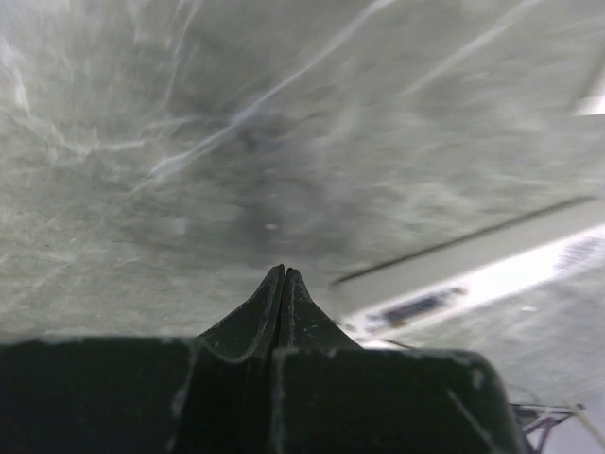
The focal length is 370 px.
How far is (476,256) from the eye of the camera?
0.181 metres

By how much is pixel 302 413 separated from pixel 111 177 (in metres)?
0.107

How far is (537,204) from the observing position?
188 millimetres

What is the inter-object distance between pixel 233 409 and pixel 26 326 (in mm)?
136

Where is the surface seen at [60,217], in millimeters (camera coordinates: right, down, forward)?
(-77, -4, 117)

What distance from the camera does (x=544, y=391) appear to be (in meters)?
0.488

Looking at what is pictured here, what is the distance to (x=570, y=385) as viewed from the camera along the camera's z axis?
19.99 inches

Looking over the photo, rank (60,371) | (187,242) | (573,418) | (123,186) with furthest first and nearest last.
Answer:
(573,418) > (187,242) > (123,186) > (60,371)

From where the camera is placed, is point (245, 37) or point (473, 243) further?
point (473, 243)

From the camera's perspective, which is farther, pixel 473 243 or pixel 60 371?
pixel 473 243

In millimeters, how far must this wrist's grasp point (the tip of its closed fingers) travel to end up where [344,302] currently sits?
41

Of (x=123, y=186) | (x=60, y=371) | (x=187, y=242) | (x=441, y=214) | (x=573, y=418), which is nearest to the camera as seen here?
(x=60, y=371)

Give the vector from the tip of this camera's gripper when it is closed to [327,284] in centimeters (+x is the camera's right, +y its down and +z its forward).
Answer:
(1.9, 0.9, 3.3)

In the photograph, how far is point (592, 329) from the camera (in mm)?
361

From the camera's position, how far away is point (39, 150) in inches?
4.01

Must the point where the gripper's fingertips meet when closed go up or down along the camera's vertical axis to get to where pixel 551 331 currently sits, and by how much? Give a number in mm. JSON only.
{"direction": "down", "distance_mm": 74}

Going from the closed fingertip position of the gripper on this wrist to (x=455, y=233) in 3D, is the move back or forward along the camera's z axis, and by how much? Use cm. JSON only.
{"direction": "forward", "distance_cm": 3.5}

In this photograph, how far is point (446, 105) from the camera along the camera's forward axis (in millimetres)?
130

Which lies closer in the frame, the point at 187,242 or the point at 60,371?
the point at 60,371

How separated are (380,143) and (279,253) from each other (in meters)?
0.061

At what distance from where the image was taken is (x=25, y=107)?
0.094 meters

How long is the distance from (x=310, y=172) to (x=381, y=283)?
7.4 cm

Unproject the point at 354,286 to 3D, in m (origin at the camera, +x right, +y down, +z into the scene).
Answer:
(0.026, 0.028, 0.181)

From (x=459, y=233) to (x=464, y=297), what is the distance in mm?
34

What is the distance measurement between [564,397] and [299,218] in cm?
63.6

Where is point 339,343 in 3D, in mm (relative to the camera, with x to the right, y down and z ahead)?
(8, 23, 75)

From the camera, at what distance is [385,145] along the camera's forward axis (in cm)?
13.4
